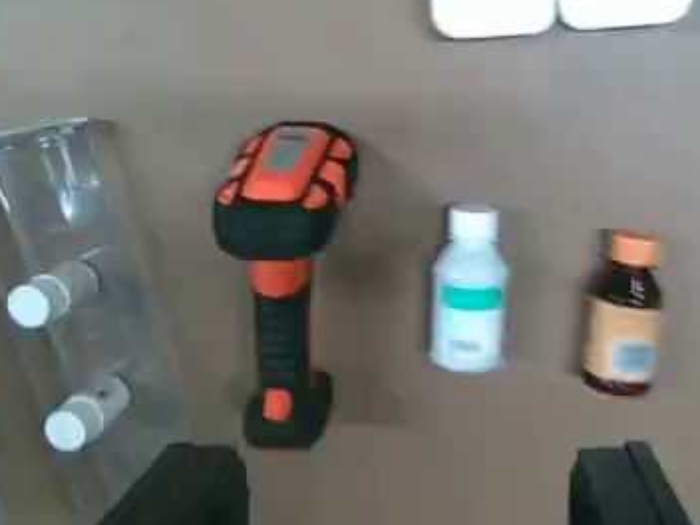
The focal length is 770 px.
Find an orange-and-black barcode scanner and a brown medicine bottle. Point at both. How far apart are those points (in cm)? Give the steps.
Orange-and-black barcode scanner: at (291, 181), depth: about 43.0 cm
Brown medicine bottle: at (623, 301), depth: about 46.9 cm
Difference in the image plane: about 20.6 cm
Depth difference = 46.9 - 43.0 = 3.9 cm
Straight-line distance = sqrt(difference in the image plane^2 + depth difference^2) = sqrt(20.6^2 + 3.9^2) = 21.0 cm
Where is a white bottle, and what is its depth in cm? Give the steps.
Position in the image: (468, 297)
Edge pixels: (467, 370), (473, 205)
Size in the image = sqrt((473 - 467)^2 + (370 - 205)^2) = 165 px
Physical size: about 10.2 cm
Distance = focal length * physical size / size in the image = 770 * 10.2 / 165 = 47.6 cm
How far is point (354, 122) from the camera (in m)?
0.495
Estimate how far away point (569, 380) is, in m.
0.522
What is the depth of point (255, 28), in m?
0.486
